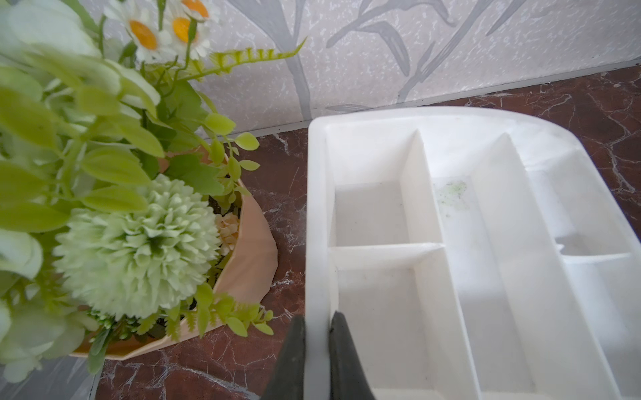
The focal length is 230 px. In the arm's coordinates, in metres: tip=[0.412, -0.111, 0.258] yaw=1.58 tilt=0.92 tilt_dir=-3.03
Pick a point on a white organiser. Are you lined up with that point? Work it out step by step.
White organiser: at (475, 249)
Spot straight below the gripper: (319, 325)
Error right in the picture ≈ 0.096 m
Error up in the picture ≈ 0.040 m
Picture right, in the arm's axes = (cos(yaw), sin(yaw)) = (cos(1.58), sin(1.58)) = (-0.009, 1.000)
Picture up, in the arm's axes = (-sin(yaw), cos(yaw)) = (-1.000, -0.009)
Move = error right × picture right + error up × picture up = 0.096 × (-0.009, 1.000) + 0.040 × (-1.000, -0.009) = (-0.041, 0.096) m
Target = tip + move = (0.412, -0.111) + (-0.041, 0.096) = (0.371, -0.015) m
Length of the move = √((-0.041)² + 0.096²) = 0.104 m
Lined up (within 0.02 m)? 0.104 ≥ 0.02, so no
